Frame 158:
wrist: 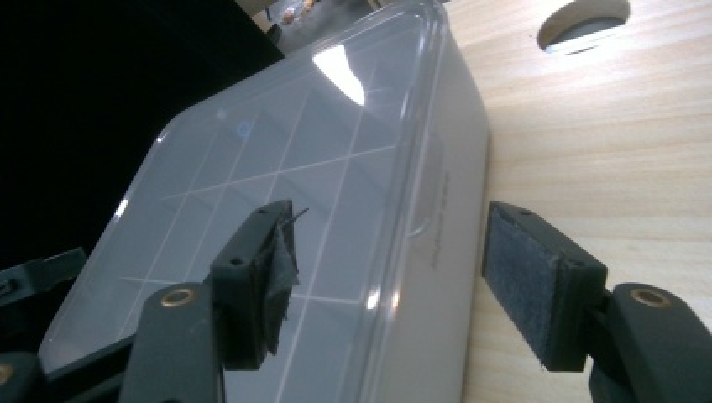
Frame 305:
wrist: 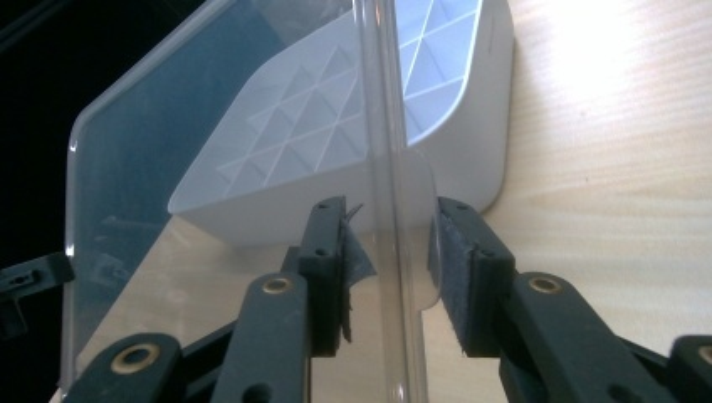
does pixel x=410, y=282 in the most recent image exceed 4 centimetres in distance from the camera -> Yes
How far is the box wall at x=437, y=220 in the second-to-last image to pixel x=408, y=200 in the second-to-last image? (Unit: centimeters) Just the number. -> 2.3
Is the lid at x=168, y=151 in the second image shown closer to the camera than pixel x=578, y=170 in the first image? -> No
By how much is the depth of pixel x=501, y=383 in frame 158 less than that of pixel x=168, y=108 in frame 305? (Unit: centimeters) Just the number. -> 6.5
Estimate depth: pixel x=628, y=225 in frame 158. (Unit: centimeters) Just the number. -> 15.8
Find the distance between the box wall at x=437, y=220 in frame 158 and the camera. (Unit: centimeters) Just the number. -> 14.6
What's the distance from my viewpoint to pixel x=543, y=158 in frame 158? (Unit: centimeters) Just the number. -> 19.5
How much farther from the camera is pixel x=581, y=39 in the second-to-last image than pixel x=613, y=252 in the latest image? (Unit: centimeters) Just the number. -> 3.7
